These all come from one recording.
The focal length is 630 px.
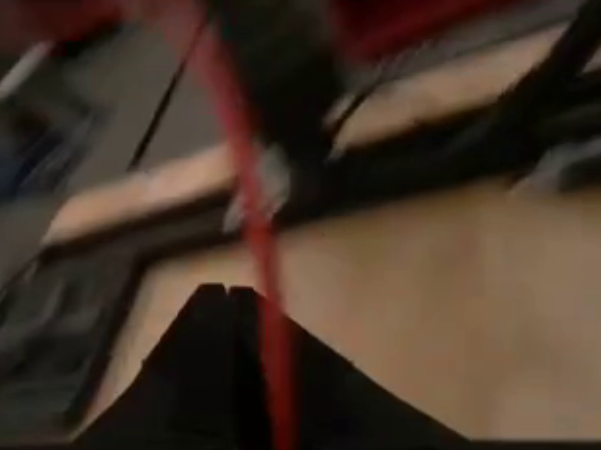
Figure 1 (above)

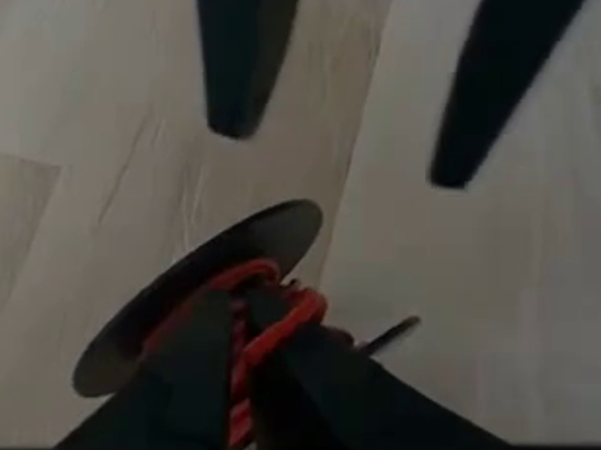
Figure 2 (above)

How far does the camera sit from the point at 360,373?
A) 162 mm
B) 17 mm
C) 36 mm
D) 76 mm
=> D
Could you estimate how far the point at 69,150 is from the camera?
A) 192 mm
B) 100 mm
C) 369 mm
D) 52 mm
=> A
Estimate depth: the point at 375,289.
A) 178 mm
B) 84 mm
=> A
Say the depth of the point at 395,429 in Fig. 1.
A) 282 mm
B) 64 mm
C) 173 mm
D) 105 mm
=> B
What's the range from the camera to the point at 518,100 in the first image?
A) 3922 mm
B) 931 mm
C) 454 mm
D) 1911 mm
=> C
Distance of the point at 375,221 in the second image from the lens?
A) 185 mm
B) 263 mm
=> A
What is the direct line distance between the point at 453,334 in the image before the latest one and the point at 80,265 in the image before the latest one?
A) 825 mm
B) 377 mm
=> B
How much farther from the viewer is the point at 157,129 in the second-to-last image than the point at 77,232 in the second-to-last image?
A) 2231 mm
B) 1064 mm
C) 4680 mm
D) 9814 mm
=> A
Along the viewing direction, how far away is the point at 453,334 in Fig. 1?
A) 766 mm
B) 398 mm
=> B
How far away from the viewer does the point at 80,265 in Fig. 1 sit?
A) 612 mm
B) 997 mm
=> A
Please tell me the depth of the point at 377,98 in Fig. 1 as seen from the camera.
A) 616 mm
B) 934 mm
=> A
